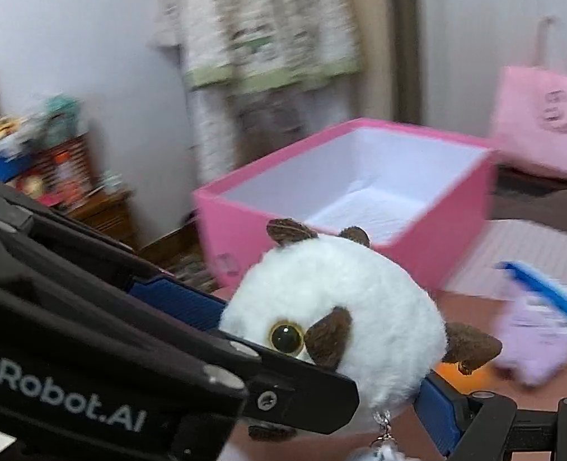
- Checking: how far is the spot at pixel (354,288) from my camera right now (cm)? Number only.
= 11.6
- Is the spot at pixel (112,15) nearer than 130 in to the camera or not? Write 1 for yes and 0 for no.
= 1
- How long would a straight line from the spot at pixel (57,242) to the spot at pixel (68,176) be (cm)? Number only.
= 121.0
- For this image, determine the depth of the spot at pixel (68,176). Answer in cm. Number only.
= 117.0
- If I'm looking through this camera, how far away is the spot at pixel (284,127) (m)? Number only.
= 1.637
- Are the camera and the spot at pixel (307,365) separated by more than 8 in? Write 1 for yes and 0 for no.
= 0
